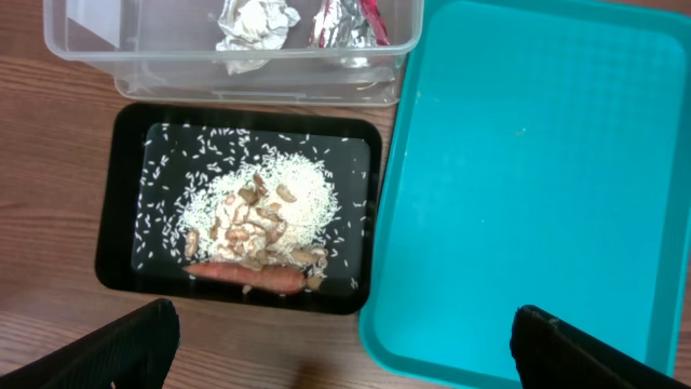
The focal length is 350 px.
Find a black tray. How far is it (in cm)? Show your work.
Pixel: (159, 277)
Edge pixels: (105, 194), (374, 219)
Size in pixels = √((374 − 105)² + (219 − 194)²) = 270 px
True size ≈ 27.4 cm
Depth = focal length × true size ÷ size in pixels = 350 × 27.4 ÷ 270 = 35.5 cm
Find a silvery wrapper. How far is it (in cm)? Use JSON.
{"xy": [255, 21], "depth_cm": 34.8}
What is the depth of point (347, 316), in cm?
36.4
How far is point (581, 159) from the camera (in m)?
0.36
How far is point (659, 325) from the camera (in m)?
0.34
